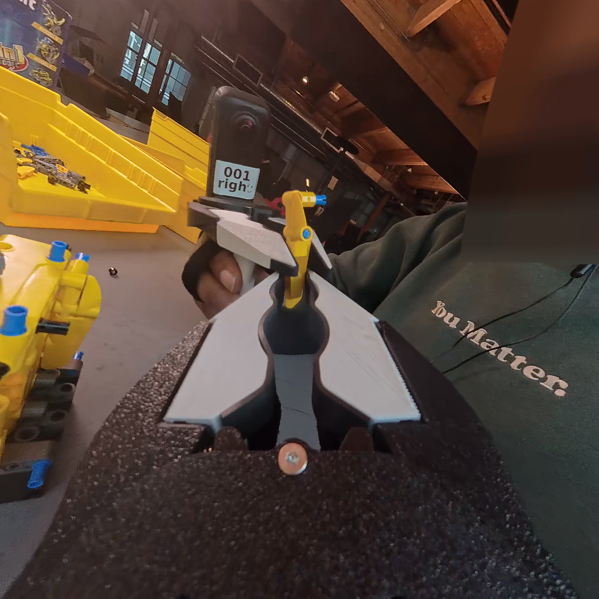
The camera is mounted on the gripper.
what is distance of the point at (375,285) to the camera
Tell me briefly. Estimated at 40.9 centimetres.
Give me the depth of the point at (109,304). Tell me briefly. 23.9 centimetres.
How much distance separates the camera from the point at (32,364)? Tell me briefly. 9.9 centimetres from the camera.
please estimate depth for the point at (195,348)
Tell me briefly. 8.4 centimetres.
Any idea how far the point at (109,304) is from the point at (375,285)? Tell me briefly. Best guess: 35.0 centimetres.
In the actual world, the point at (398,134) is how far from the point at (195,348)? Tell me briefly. approx 481.4 centimetres
